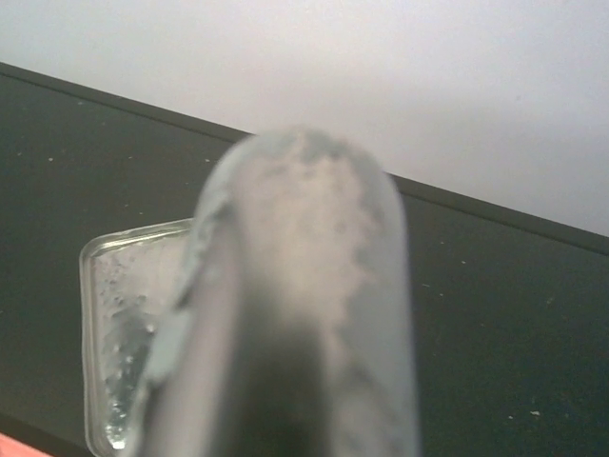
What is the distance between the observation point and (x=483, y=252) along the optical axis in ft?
1.300

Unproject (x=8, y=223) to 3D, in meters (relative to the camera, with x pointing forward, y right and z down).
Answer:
(0.375, -0.292, -0.005)

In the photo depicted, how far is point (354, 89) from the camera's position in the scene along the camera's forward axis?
1.311ft

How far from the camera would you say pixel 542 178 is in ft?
1.335

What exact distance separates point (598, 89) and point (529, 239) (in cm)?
13.7

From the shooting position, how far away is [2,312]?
322 mm

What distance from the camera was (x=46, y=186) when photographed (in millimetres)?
404

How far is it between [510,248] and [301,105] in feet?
0.803

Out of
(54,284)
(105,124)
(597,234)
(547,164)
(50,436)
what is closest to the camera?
(50,436)

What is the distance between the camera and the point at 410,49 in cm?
35.3

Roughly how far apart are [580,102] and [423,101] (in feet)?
0.383

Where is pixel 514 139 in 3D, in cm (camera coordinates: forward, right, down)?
(38.7, 18.5, -7.9)

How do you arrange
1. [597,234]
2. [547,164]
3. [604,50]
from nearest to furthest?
[604,50] < [547,164] < [597,234]

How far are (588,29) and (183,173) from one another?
1.166 feet

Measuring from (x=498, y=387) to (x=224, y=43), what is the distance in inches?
15.25

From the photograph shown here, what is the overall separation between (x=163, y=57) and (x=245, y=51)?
4.19 inches

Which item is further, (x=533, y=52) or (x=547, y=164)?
(x=547, y=164)

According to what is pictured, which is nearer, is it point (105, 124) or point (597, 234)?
point (597, 234)

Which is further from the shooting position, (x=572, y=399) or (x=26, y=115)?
(x=26, y=115)

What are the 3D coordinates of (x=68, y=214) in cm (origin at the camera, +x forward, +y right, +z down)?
(38.6, -23.5, -1.4)

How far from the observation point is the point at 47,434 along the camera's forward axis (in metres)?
0.274

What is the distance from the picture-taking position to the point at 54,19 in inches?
17.80

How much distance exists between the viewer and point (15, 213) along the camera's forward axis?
0.381 meters
